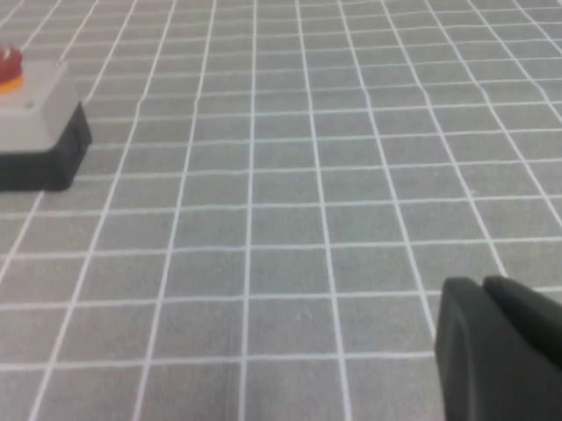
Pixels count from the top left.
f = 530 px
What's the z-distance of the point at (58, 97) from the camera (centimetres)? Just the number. 35.5
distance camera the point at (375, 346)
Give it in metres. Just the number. 0.266
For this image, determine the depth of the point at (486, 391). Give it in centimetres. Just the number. 6.1
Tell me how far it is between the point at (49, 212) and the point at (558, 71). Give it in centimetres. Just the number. 43.2
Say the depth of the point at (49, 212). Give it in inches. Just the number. 13.9
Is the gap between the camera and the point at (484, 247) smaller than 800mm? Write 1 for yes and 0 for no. 1
